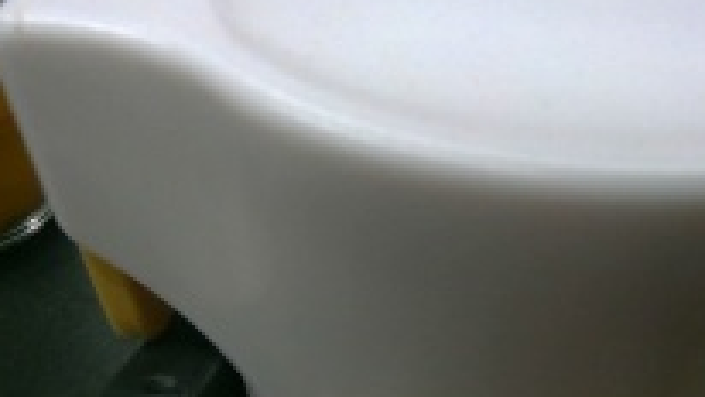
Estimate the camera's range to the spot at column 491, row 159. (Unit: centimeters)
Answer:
4.3 cm
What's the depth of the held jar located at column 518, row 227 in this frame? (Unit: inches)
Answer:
1.7 in
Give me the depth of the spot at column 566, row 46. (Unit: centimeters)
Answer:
5.3 cm
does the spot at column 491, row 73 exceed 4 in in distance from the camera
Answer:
no
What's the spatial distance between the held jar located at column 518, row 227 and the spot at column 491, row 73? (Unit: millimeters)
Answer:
12 mm
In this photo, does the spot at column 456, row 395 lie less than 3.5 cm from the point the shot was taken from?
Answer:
no
